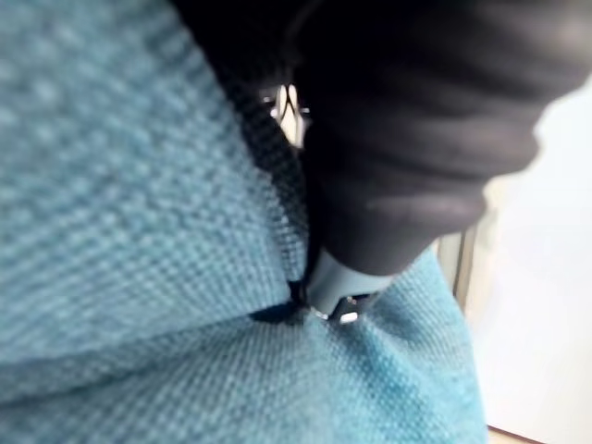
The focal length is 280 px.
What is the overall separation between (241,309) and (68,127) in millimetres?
48

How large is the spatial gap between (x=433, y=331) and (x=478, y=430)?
3.9 cm

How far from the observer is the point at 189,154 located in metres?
0.048

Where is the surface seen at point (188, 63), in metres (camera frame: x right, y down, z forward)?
(-0.018, -0.027, 0.045)

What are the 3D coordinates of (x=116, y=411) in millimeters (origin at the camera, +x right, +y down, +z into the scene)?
(-32, 31, 48)

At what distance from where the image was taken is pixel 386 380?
87 mm

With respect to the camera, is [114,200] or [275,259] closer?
[114,200]

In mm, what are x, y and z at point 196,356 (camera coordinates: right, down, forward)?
(-23, 28, 61)

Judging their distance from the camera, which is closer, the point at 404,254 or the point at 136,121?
the point at 136,121

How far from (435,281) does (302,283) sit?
0.157ft

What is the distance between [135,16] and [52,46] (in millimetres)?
11

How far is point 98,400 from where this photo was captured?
4.8 centimetres

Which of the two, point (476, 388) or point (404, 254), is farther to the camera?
point (476, 388)

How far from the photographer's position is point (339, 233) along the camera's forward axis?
6.8 cm

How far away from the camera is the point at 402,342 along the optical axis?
0.314ft

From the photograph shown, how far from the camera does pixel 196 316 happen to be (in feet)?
0.204

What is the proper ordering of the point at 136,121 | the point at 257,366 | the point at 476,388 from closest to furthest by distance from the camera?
the point at 136,121 → the point at 257,366 → the point at 476,388

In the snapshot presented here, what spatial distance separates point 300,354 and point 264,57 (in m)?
0.073

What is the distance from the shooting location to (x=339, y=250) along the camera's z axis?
72 mm

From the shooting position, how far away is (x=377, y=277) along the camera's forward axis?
0.245 ft

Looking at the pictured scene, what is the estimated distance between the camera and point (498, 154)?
2.02 inches

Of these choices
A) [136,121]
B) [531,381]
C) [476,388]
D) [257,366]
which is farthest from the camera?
[531,381]

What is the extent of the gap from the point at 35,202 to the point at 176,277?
2.4 centimetres
